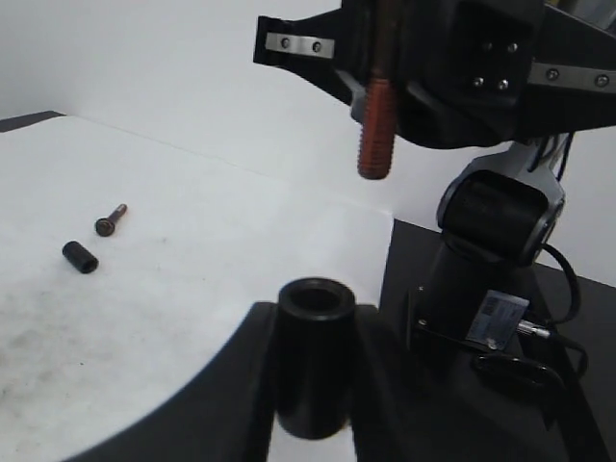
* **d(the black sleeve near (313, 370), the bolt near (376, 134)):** 5.9 centimetres.
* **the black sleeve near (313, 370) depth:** 10.3 centimetres.
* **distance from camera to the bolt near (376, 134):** 12.1 centimetres.
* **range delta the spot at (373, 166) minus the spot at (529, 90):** -4.1 centimetres.
